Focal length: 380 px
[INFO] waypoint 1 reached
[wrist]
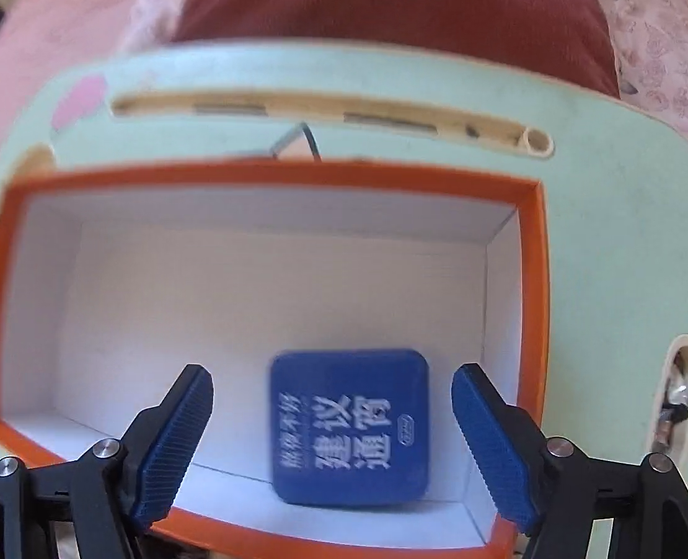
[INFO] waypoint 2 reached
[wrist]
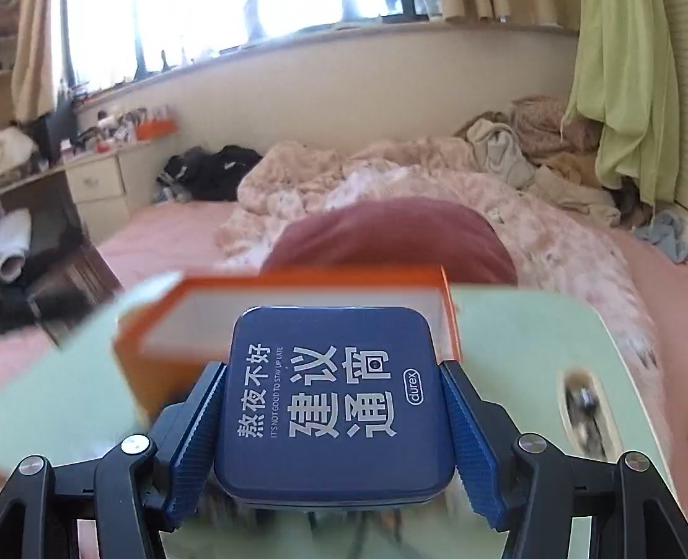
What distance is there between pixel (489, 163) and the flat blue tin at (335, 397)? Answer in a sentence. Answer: A string stretched from pixel (489, 163) to the flat blue tin at (335, 397) would measure 1231 millimeters.
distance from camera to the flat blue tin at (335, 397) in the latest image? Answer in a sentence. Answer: The z-distance from the camera to the flat blue tin at (335, 397) in the latest image is 101 millimeters.
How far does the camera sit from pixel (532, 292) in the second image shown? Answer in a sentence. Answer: The range from the camera to pixel (532, 292) in the second image shown is 388 millimeters.
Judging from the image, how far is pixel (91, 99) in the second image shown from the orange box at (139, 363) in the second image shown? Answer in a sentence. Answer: Measured in 3D, the distance from pixel (91, 99) in the second image shown to the orange box at (139, 363) in the second image shown is 2128 millimeters.
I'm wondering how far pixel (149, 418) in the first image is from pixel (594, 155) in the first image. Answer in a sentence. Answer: Pixel (594, 155) in the first image and pixel (149, 418) in the first image sit about 243 millimeters from each other.
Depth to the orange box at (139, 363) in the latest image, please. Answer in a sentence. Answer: The orange box at (139, 363) in the latest image is at a depth of 229 millimeters.
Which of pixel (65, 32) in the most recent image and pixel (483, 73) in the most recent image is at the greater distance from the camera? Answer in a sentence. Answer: Comparing how far pixel (65, 32) in the most recent image and pixel (483, 73) in the most recent image are from the camera, the farther is pixel (65, 32) in the most recent image.
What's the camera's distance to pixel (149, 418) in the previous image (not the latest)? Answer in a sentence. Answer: Pixel (149, 418) in the previous image (not the latest) appears at a camera distance of 81 millimeters.
